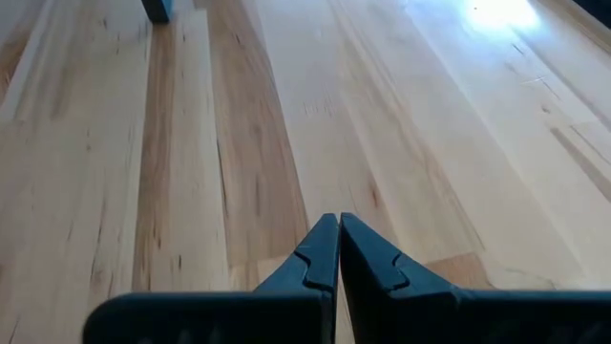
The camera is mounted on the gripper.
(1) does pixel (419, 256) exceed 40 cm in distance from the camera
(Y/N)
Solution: N.
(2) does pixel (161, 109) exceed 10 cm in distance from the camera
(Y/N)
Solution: Y.
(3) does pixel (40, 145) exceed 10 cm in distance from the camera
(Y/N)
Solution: Y.
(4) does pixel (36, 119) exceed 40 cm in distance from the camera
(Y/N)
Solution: N.
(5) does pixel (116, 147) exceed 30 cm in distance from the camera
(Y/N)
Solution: N.
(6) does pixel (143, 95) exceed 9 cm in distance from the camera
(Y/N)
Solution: Y.
